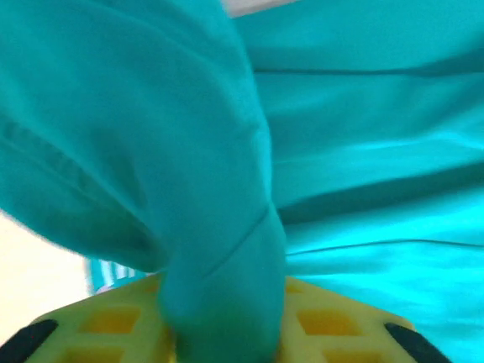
what's the in-plane offset to the t-shirt located at 349,134 from the tool tip's line
Answer in metres.
0.062 meters to the right; 0.016 meters up.

What's the approach-axis offset to the t-shirt located at 349,134 from the fingertips? Answer in metres.
0.080 meters.

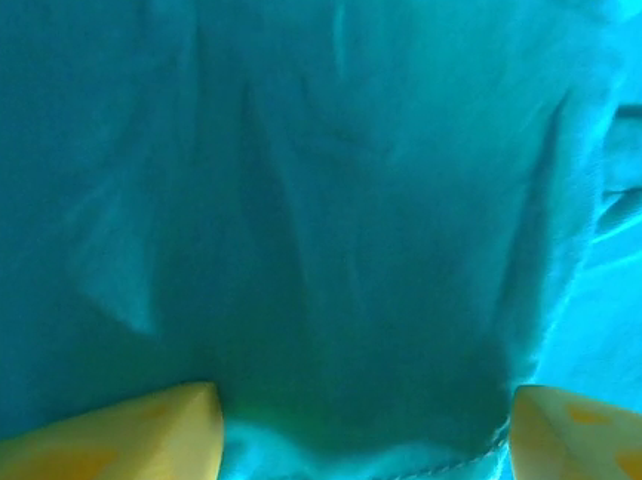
what's the in-plane offset to the inside-out t-shirt located at 371,190 from the tool tip's line
Answer in metres.
0.001 meters to the right; 0.029 meters up.

What's the approach-axis offset to the inside-out t-shirt located at 371,190 from the fingertips? Answer in metres.
0.022 meters.

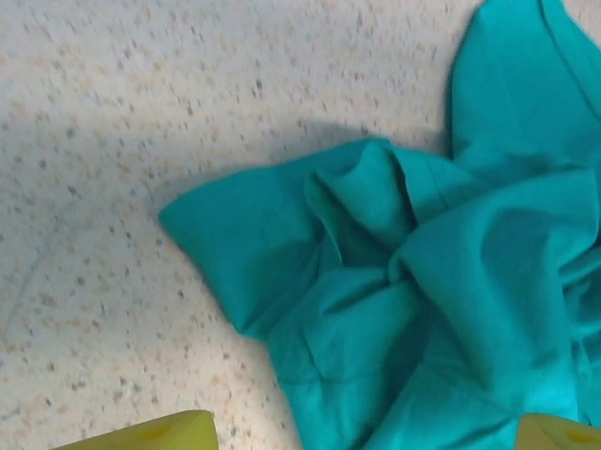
What's the approach-axis offset to the t-shirt located at 473,308 from the fingertips? Answer in metres.
0.077 meters.

